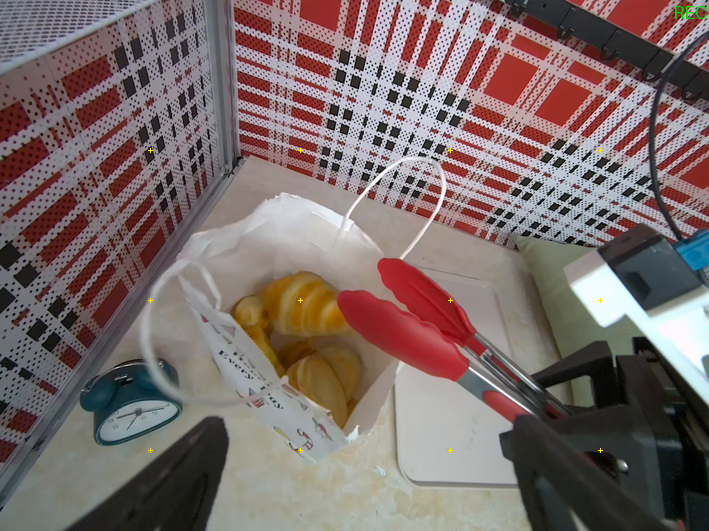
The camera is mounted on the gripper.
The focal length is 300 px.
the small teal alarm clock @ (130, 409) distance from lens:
35 centimeters.
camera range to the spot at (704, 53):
45 centimeters.
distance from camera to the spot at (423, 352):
19 centimeters.
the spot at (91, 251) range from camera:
42 centimeters.
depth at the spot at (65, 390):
44 centimeters.
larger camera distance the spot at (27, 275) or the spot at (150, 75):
The spot at (150, 75).
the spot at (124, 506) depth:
6 centimeters.
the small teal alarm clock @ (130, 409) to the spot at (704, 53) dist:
96 centimeters.
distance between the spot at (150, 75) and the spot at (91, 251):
25 centimeters.
